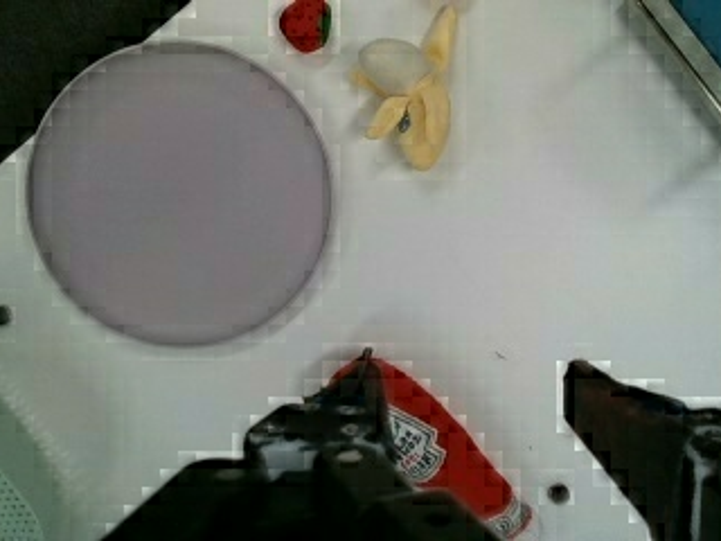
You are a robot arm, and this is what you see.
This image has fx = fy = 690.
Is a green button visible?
no

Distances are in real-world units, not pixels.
how far the spot at pixel x=113, y=260 from the spot at pixel x=149, y=246
Answer in a sentence.
Going straight from the spot at pixel x=113, y=260 to the spot at pixel x=149, y=246 covers 1.2 inches.

Q: distance between the spot at pixel x=104, y=98 and the ketchup bottle at x=433, y=445? Answer in a sentence.
The segment joining the spot at pixel x=104, y=98 and the ketchup bottle at x=433, y=445 has a length of 14.4 inches.

